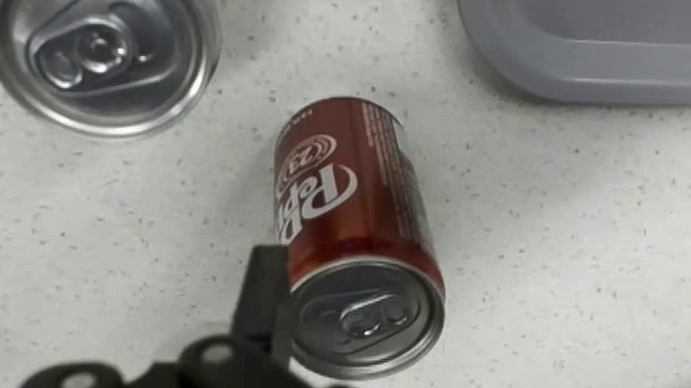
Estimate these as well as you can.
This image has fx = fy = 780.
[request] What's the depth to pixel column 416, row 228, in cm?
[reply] ~25.9 centimeters.
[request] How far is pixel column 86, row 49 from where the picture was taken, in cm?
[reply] ~19.1 centimeters.
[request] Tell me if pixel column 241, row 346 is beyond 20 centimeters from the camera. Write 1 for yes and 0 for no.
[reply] 0
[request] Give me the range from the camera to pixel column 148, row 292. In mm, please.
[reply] ~377 millimeters.
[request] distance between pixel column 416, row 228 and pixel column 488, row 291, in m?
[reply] ~0.145 meters.
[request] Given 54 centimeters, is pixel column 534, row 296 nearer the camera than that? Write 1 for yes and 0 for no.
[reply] 1
